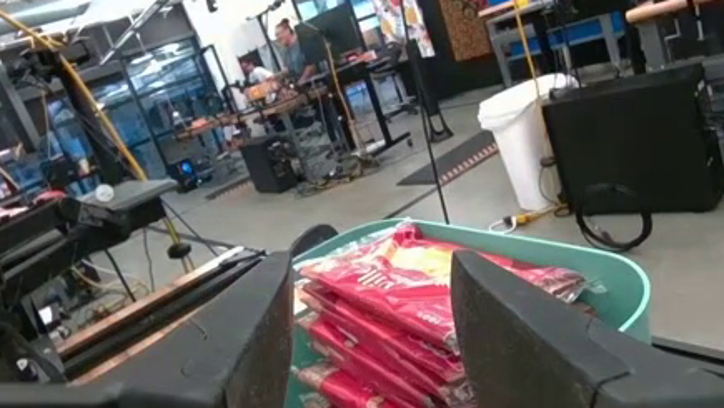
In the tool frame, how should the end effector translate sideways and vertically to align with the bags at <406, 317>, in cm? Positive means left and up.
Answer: [-3.1, -11.2]
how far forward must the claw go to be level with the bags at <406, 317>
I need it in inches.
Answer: 5.6
